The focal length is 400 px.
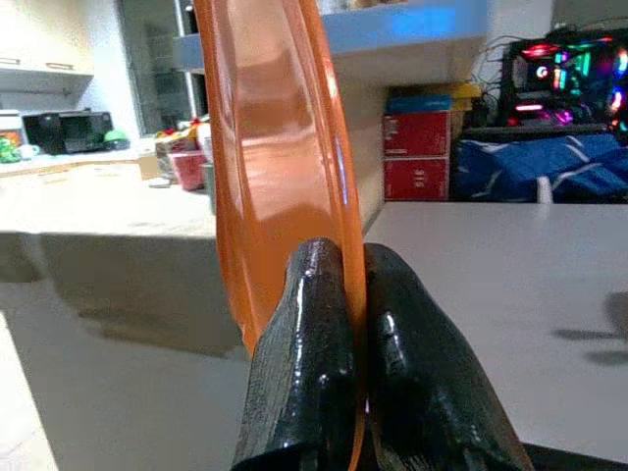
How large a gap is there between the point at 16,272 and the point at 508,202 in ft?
3.297

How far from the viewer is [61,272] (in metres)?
0.617

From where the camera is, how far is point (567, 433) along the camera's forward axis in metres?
0.290

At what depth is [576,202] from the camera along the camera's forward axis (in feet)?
2.971

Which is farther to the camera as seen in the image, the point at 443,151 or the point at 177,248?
the point at 443,151

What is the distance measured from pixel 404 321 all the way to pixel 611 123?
1.573 meters

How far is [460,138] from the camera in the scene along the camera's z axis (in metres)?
1.006

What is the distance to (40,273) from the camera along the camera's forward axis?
64.2cm

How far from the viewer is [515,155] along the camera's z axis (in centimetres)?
90.2

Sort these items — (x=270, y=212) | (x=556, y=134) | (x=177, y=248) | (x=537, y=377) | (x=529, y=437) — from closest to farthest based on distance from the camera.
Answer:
(x=270, y=212) < (x=529, y=437) < (x=537, y=377) < (x=177, y=248) < (x=556, y=134)

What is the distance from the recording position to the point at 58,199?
873 millimetres

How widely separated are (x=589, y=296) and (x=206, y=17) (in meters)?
0.513

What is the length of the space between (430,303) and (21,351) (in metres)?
0.942

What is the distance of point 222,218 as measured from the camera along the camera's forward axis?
0.792ft

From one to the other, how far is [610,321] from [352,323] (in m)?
0.479

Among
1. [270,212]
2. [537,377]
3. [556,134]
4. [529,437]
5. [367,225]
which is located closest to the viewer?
[270,212]

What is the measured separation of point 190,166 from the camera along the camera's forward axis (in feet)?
2.914

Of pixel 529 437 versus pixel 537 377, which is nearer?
pixel 529 437

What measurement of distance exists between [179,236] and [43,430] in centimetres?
67.5

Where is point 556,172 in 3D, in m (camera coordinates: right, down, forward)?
(0.538, -0.128, 0.877)

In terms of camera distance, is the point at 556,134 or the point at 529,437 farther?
the point at 556,134

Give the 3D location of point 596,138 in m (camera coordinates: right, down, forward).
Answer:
(0.641, -0.207, 0.900)

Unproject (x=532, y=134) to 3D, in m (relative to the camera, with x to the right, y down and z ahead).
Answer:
(0.563, -0.245, 1.022)
